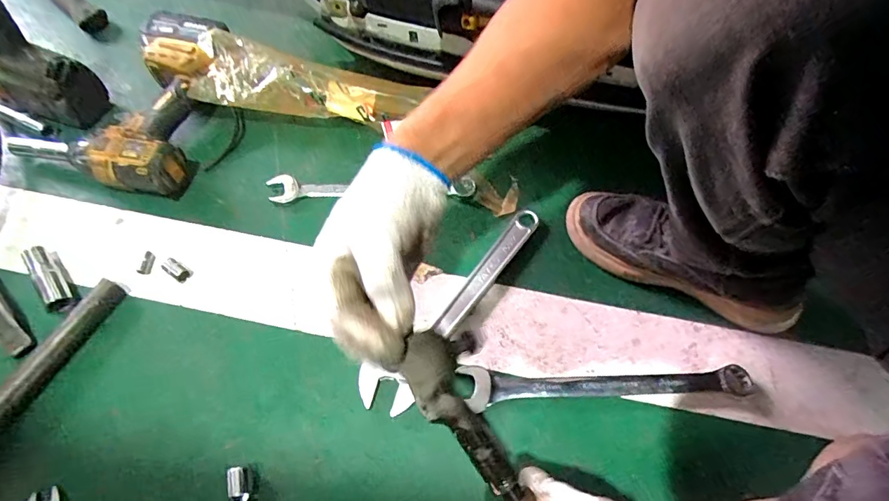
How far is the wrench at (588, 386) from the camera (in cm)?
48.6
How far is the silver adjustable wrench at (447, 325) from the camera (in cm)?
51.5
